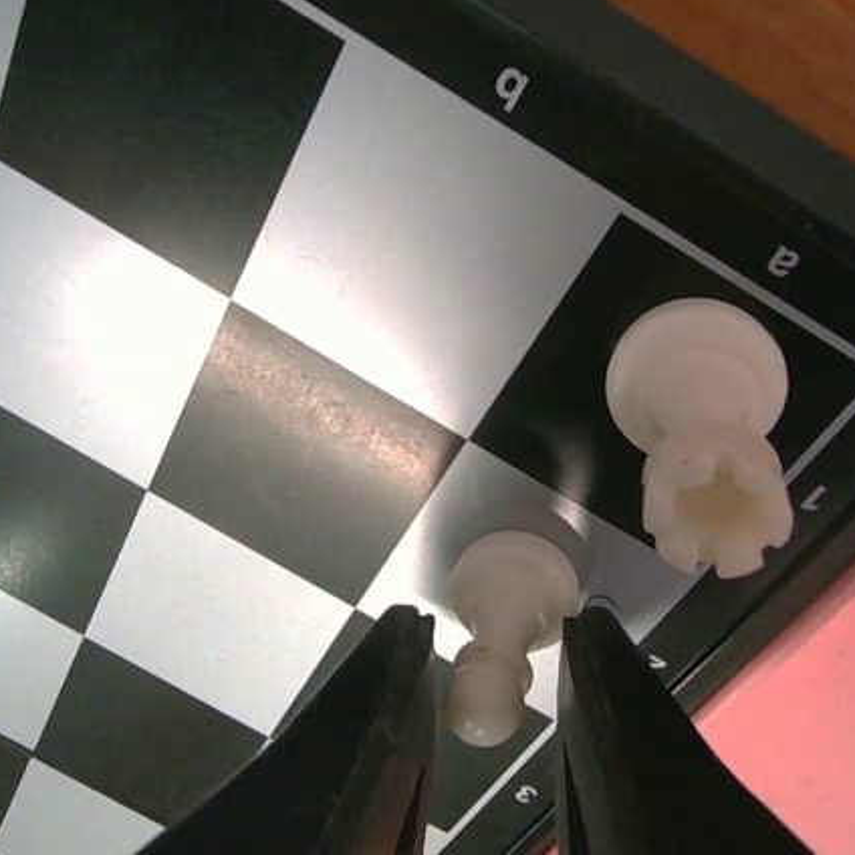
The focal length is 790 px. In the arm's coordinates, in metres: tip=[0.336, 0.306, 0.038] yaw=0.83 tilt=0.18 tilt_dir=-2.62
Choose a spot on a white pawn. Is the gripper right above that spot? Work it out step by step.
White pawn: pixel (515, 583)
Spot straight below the gripper: (503, 649)
Offset right in the image ≈ 0.001 m
Offset up in the image ≈ 0.009 m
Image right, in the arm's axes = (cos(yaw), sin(yaw)) = (cos(0.83), sin(0.83)) = (0.675, 0.738)
Image up, in the arm's axes = (-sin(yaw), cos(yaw)) = (-0.738, 0.675)
Move = offset right * image right + offset up * image up = 0.001 * (0.675, 0.738) + 0.009 * (-0.738, 0.675) = (-0.006, 0.007) m
Target = tip + move = (0.336, 0.306) + (-0.006, 0.007) = (0.330, 0.313) m
Distance to move = sqrt((-0.006)^2 + 0.007^2) = 0.009 m
Lined up (within 0.02 m)? 0.009 < 0.02, so yes
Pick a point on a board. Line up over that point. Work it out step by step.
Board: pixel (273, 204)
Spot straight below the gripper: (503, 649)
Offset right in the image ≈ -0.026 m
Offset up in the image ≈ 0.052 m
Image right, in the arm's axes = (cos(yaw), sin(yaw)) = (cos(0.83), sin(0.83)) = (0.675, 0.738)
Image up, in the arm's axes = (-sin(yaw), cos(yaw)) = (-0.738, 0.675)
Move = offset right * image right + offset up * image up = -0.026 * (0.675, 0.738) + 0.052 * (-0.738, 0.675) = (-0.056, 0.016) m
Target = tip + move = (0.336, 0.306) + (-0.056, 0.016) = (0.280, 0.322) m
Distance to move = sqrt((-0.056)^2 + 0.016^2) = 0.058 m
Lined up before moving (within 0.02 m)? 0.058 >= 0.02, so no
